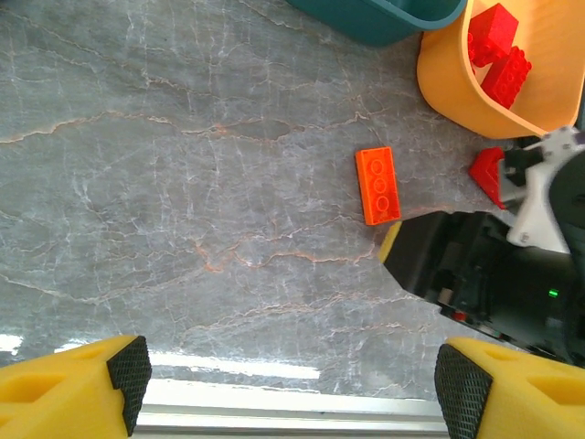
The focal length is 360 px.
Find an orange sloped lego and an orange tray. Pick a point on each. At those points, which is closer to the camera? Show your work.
Orange sloped lego: pixel (380, 203), depth ≈ 31.5 cm
Orange tray: pixel (549, 34), depth ≈ 37.4 cm
Compare the depths: 31.5 < 37.4
Closer: orange sloped lego
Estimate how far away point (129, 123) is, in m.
0.24
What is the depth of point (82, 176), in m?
0.23
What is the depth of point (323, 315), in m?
0.30
